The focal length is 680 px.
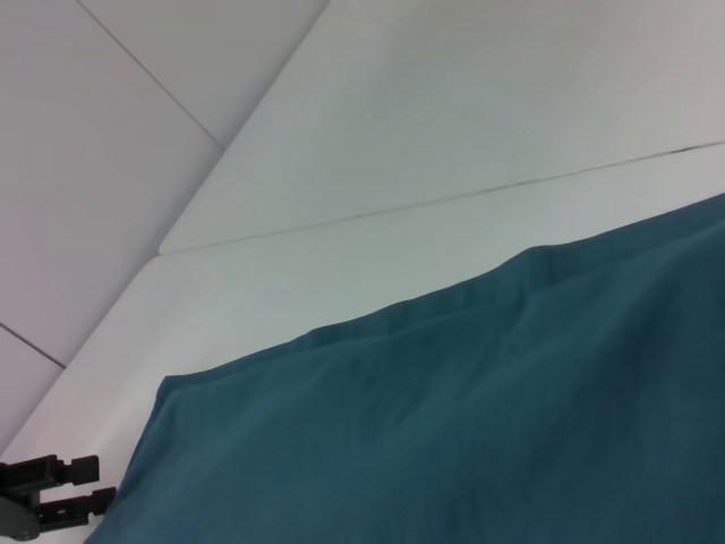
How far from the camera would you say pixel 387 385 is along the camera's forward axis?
42.8 cm

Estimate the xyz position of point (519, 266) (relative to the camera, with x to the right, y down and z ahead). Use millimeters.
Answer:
(93, -5, 426)

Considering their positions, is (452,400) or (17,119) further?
(17,119)

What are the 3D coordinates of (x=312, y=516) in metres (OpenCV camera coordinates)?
(-0.032, 0.138, 0.394)

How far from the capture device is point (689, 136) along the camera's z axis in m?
0.413

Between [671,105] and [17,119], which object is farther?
[17,119]

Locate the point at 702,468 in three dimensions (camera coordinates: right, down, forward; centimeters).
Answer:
(13.2, 7.7, 27.5)

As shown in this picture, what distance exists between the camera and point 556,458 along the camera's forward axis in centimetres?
32.1

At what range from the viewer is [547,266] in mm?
411

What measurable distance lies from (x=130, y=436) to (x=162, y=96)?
55.1 cm

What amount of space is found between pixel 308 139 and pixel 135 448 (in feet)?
1.337

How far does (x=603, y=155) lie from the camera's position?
0.452 m

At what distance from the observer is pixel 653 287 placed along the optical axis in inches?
13.72

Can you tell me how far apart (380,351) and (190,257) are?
1.434 ft

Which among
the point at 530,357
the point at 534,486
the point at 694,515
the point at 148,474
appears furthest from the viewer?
the point at 148,474

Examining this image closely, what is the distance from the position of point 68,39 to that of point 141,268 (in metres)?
0.314

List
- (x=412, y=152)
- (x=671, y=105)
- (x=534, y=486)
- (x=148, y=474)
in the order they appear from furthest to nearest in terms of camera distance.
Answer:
(x=412, y=152) > (x=148, y=474) > (x=671, y=105) > (x=534, y=486)

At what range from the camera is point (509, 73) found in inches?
24.11

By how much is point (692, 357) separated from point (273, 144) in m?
0.683

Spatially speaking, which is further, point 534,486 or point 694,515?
point 534,486

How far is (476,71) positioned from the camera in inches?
25.85

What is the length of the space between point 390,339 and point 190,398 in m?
0.214

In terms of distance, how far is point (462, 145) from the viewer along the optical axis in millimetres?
581
